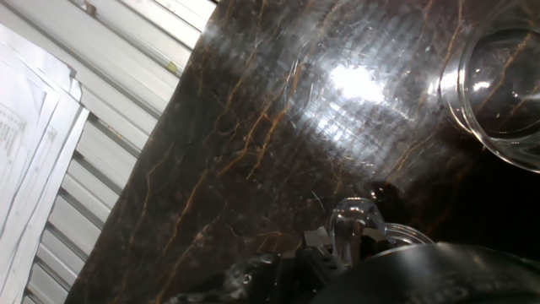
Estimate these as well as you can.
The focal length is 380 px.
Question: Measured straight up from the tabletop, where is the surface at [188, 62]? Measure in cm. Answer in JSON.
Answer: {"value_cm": 0.0}

